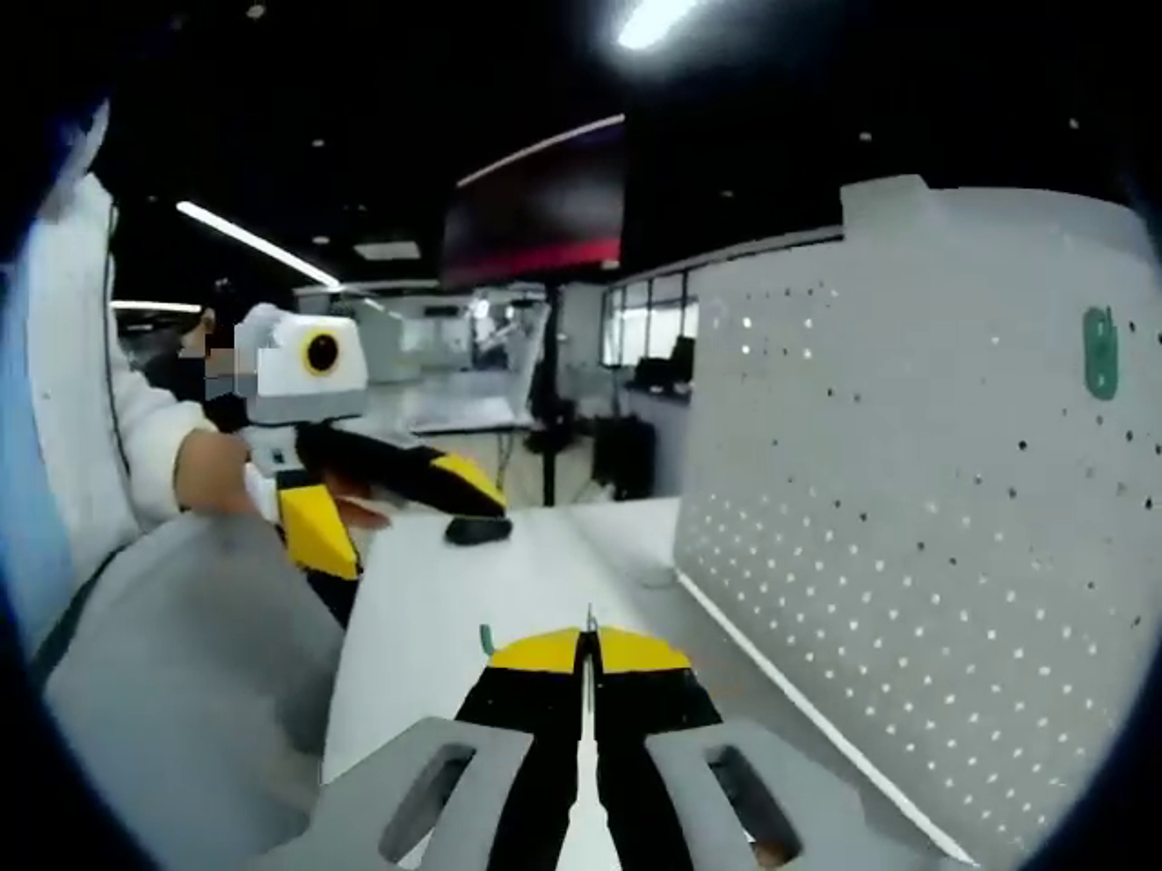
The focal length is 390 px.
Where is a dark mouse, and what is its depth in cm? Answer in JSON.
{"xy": [465, 530], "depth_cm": 50.8}
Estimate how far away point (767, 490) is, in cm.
31.4
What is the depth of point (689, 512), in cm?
43.9
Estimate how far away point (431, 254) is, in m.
4.393
